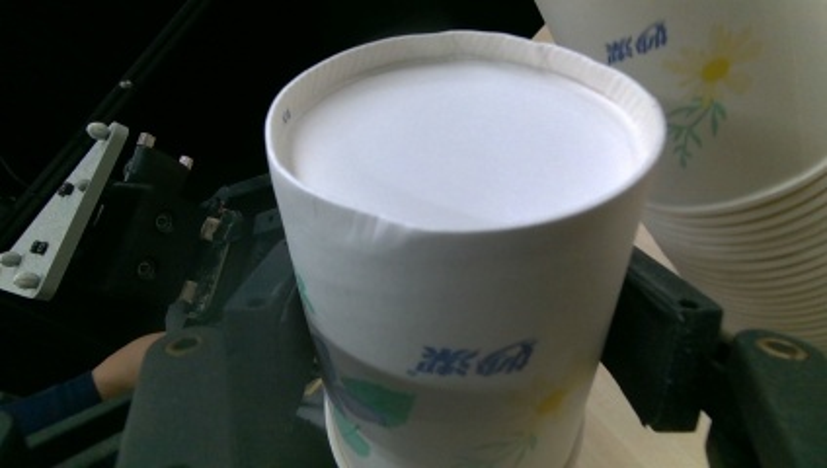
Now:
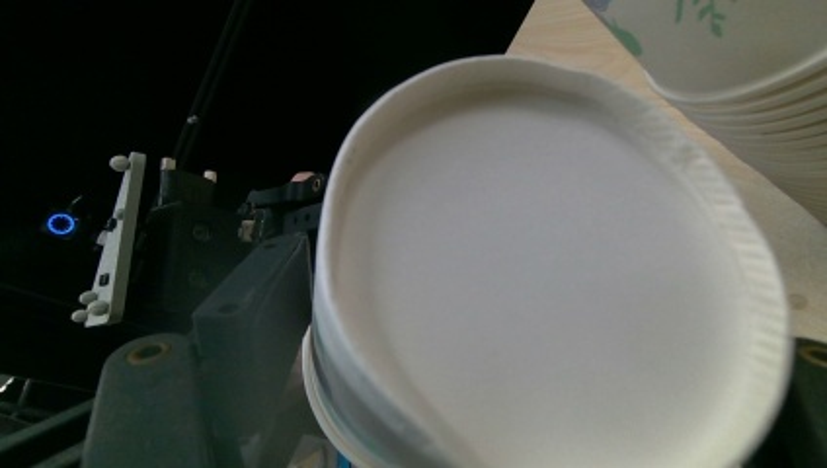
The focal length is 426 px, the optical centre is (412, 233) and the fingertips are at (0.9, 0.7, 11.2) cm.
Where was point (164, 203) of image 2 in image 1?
[131, 181]
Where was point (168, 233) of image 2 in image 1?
[130, 216]
